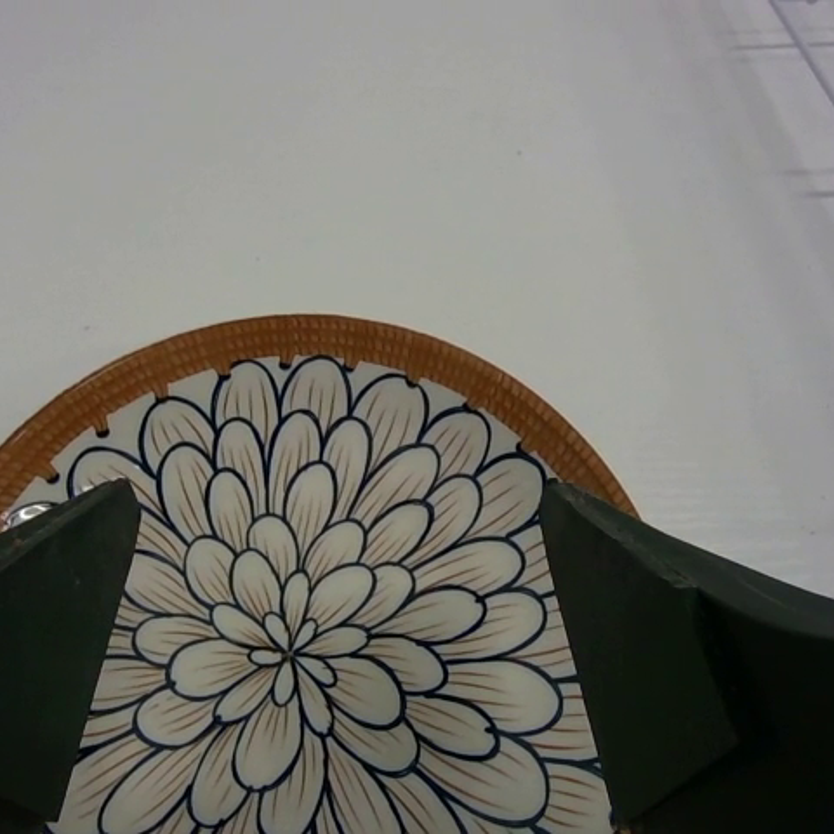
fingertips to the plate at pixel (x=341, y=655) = 7 cm
